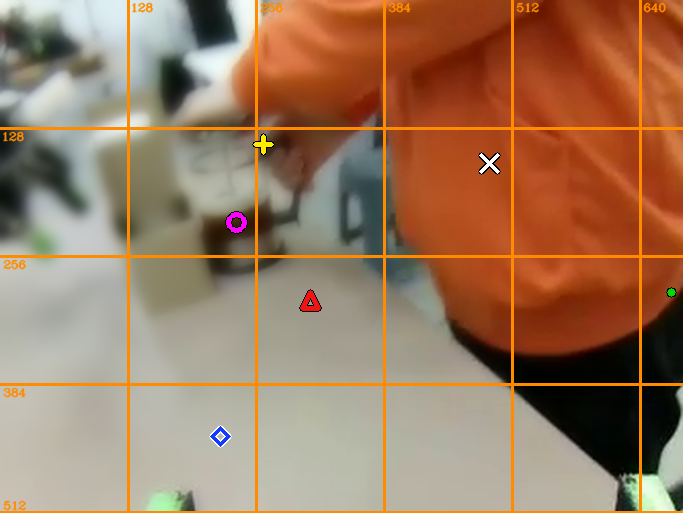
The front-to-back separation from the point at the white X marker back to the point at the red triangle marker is 6.2 inches.
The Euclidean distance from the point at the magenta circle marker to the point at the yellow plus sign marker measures 3.7 inches.
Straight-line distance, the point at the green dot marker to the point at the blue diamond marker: 16.4 inches.
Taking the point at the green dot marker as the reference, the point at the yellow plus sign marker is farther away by 8.1 inches.
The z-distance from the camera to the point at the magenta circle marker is 32.9 inches.
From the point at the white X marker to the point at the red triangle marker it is 10.0 inches.
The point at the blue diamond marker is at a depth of 23.1 inches.
